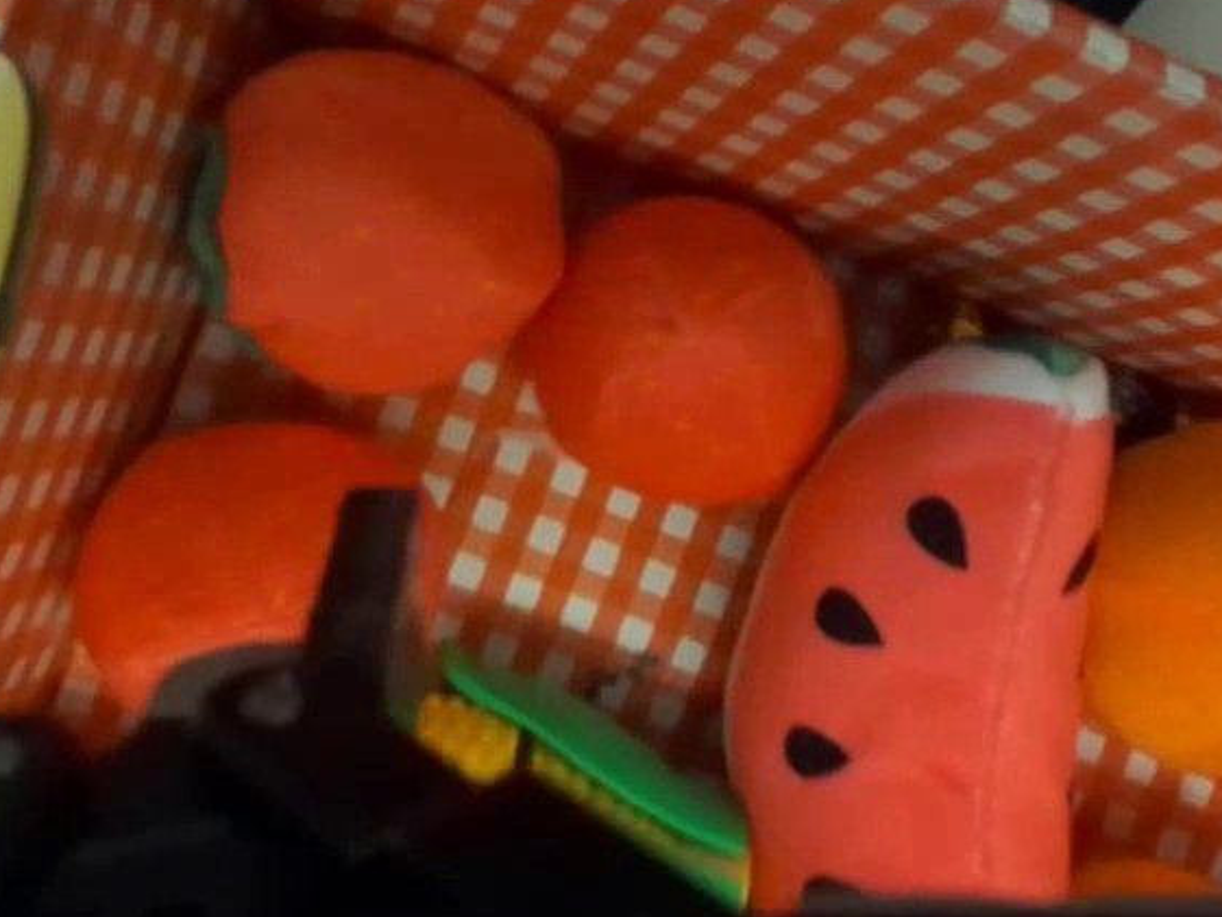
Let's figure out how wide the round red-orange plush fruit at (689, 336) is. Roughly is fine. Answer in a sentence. Measured across, the round red-orange plush fruit at (689, 336) comes to 0.05 m.
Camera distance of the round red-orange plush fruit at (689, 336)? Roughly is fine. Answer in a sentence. The estimated depth of the round red-orange plush fruit at (689, 336) from the camera is 0.23 m.
